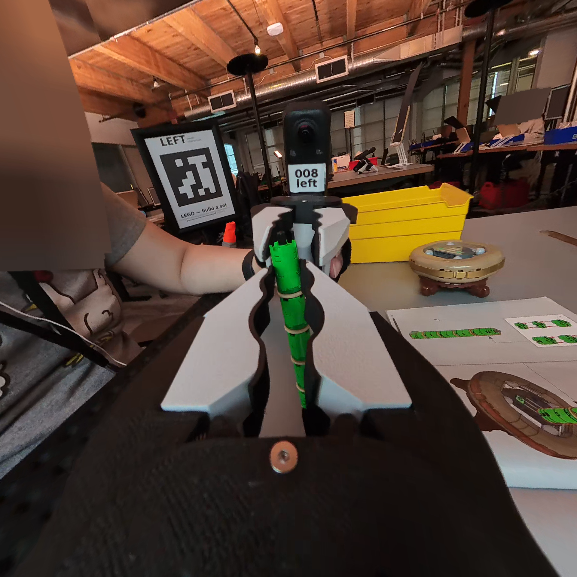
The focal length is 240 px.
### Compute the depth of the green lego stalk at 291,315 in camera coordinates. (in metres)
0.151

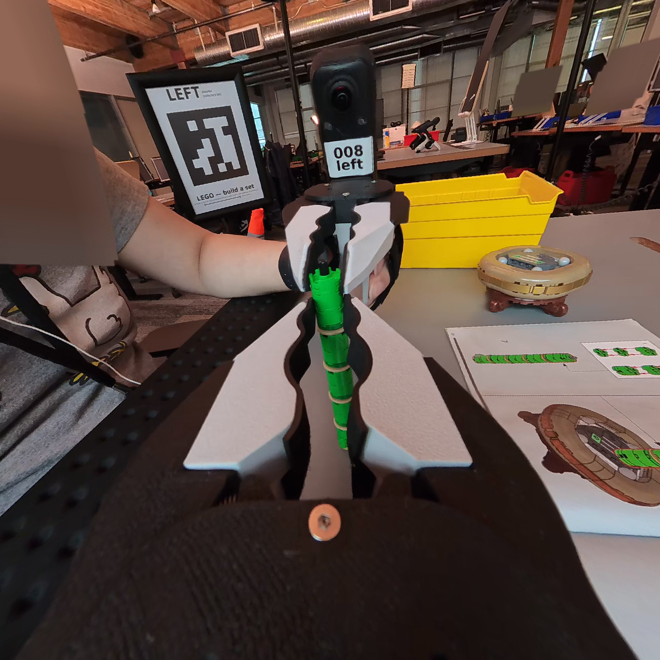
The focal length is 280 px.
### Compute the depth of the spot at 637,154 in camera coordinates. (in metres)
2.913

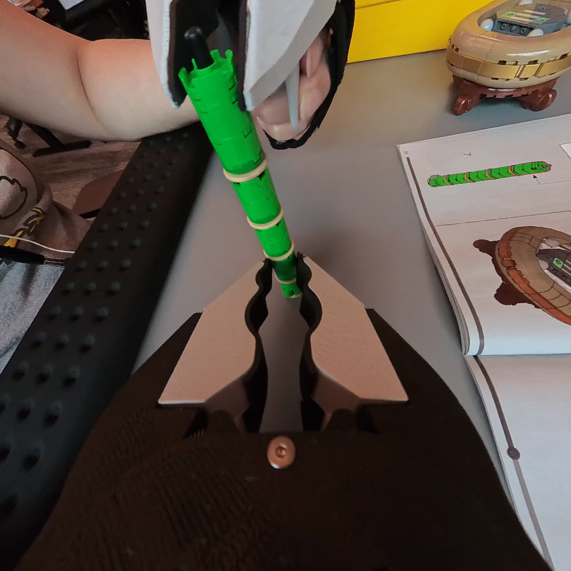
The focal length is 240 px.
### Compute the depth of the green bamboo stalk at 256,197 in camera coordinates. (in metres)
0.097

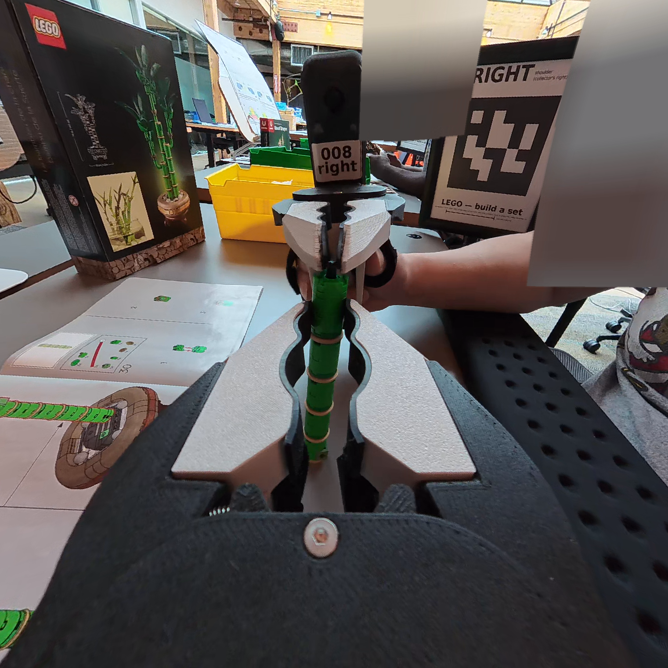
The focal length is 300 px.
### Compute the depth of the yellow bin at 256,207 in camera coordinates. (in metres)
0.505

